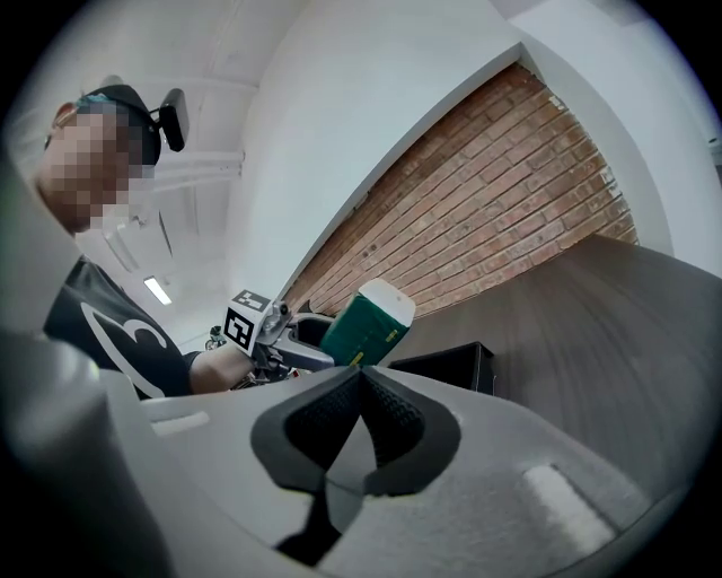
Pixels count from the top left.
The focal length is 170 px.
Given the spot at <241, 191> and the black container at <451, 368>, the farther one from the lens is the spot at <241, 191>.
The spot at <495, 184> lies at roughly 0.456 m from the camera.
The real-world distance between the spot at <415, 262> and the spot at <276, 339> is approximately 0.669 m.
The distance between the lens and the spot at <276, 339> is 0.225 m.
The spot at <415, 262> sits 0.754 m from the camera.
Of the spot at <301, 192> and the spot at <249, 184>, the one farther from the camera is the spot at <249, 184>.
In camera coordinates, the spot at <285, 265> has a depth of 1.241 m.
